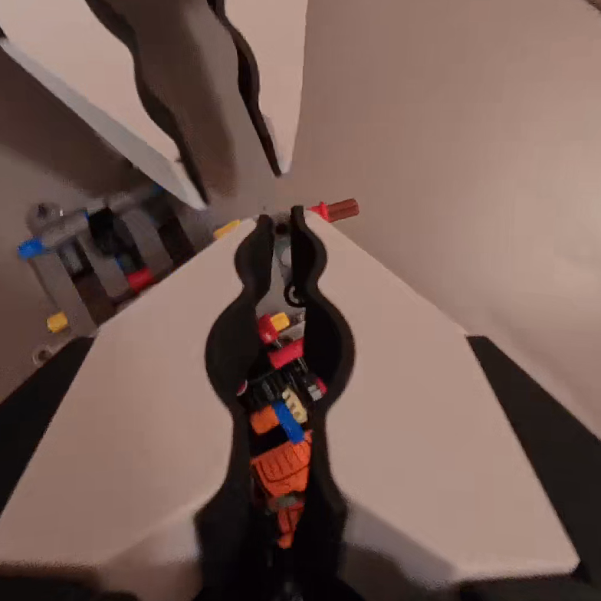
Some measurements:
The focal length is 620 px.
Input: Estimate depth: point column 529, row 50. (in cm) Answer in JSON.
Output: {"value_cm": 20.6}
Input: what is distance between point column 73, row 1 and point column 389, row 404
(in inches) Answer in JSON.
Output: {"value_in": 4.0}
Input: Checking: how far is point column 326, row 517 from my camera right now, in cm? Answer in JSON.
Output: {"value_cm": 7.4}
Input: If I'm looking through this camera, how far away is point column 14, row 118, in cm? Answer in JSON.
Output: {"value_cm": 21.0}
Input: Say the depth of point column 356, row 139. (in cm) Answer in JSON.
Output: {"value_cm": 20.9}
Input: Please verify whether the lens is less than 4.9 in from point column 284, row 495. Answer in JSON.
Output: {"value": false}
